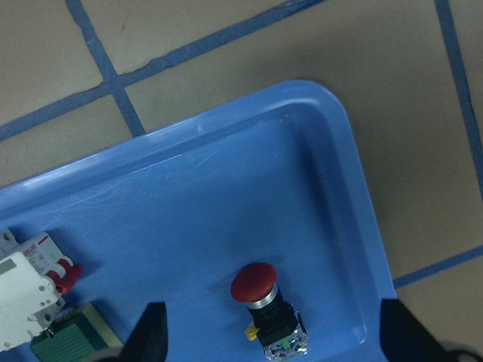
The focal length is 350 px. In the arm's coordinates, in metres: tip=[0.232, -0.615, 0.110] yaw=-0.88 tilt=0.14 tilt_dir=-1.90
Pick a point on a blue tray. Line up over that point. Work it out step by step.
Blue tray: pixel (252, 180)
Spot straight below the gripper: (248, 218)
Offset right in the picture ≈ 0.004 m
Offset up in the picture ≈ 0.032 m
Picture right, in the arm's axes = (cos(yaw), sin(yaw)) = (cos(-0.88), sin(-0.88)) = (0.637, -0.771)
Picture up, in the arm's axes = (-sin(yaw), cos(yaw)) = (0.771, 0.637)
Move = offset right × picture right + offset up × picture up = 0.004 × (0.637, -0.771) + 0.032 × (0.771, 0.637) = (0.027, 0.017) m
New position = tip + move = (0.232, -0.615) + (0.027, 0.017) = (0.259, -0.598) m
Length of the move = √(0.027² + 0.017²) = 0.032 m
Lined up before the move (within 0.02 m)? 0.032 ≥ 0.02, so no
